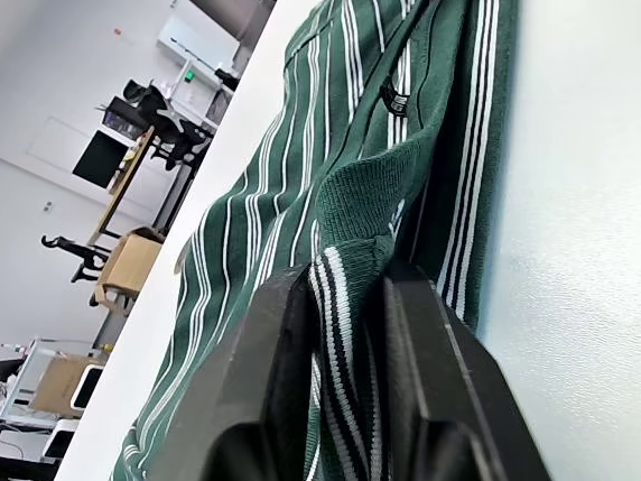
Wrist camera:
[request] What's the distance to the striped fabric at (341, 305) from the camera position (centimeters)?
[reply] 7.3
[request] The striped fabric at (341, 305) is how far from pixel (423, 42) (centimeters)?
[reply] 15.9
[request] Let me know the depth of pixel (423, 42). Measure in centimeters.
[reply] 17.4
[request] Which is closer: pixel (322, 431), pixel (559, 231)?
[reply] pixel (322, 431)
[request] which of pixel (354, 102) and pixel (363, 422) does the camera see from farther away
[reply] pixel (354, 102)
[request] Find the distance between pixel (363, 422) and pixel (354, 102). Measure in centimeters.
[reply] 19.0
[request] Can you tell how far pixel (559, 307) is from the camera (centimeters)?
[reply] 9.4
